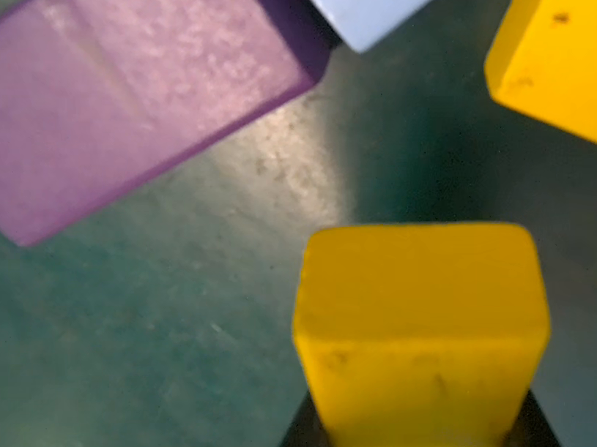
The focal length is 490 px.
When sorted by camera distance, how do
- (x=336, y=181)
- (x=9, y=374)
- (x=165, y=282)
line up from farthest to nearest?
(x=9, y=374) > (x=165, y=282) > (x=336, y=181)

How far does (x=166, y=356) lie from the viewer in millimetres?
132

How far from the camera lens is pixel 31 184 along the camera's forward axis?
9.0 centimetres

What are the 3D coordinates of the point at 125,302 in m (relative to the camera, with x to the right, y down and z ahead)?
(-0.036, 0.015, 0.124)

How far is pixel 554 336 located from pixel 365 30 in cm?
8.0

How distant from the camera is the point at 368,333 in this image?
68mm

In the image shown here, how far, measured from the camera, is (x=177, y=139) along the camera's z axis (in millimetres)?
79

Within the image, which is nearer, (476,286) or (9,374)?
(476,286)

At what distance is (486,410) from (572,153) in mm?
44

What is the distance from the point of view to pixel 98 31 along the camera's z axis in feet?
0.236

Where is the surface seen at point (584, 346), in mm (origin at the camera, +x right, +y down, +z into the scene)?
(65, 26, 106)

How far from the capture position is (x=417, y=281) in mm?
70

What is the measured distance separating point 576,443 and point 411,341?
9.0cm

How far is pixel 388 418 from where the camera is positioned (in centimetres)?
8.1

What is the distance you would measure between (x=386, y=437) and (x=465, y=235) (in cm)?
3.5

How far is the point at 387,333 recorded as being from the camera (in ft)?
0.220

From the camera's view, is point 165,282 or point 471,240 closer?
point 471,240

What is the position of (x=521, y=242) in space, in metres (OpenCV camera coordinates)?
(0.033, 0.003, 0.069)

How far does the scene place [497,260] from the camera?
0.068 metres

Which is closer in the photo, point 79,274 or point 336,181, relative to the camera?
point 336,181

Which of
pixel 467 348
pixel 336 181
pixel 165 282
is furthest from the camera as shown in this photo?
pixel 165 282

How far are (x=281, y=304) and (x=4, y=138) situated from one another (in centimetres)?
5.9

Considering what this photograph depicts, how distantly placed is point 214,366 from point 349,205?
5.6 cm
